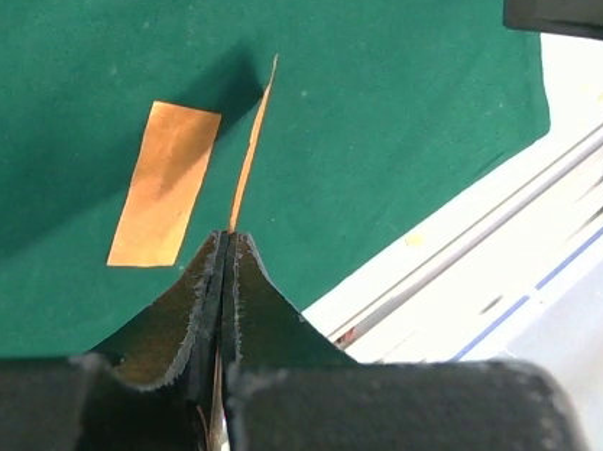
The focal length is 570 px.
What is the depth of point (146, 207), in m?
0.18
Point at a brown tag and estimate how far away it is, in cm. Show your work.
Pixel: (181, 133)
Edges: (141, 267), (187, 108)
Apparent size = √((187 − 141)² + (267 − 108)²) = 166 px
Actual size ≈ 5.7 cm
Distance from the camera = focal length × actual size ÷ apparent size = 570 × 5.7 ÷ 166 = 19.6 cm
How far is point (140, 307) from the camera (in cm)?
19.8
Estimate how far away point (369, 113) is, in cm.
22.0
